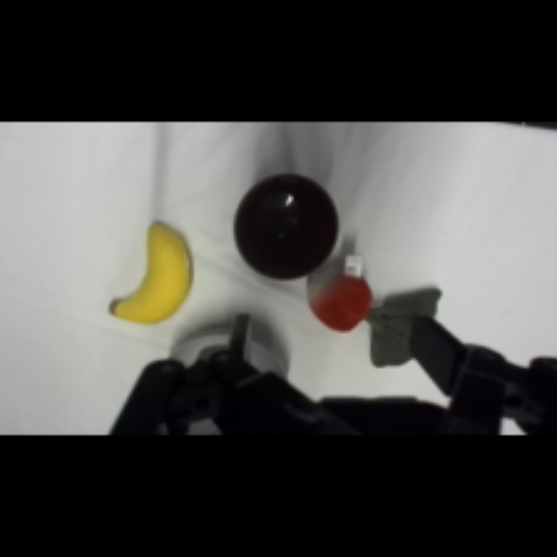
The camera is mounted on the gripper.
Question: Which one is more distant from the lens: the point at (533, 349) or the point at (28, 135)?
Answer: point at (533, 349)

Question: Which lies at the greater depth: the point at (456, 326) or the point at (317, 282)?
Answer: point at (456, 326)

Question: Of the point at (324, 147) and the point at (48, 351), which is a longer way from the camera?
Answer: point at (48, 351)

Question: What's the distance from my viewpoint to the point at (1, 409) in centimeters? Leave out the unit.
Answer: 45.6

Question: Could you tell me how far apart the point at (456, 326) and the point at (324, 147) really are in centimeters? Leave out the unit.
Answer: 32.6

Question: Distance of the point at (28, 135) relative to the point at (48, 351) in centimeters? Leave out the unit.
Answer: 28.7

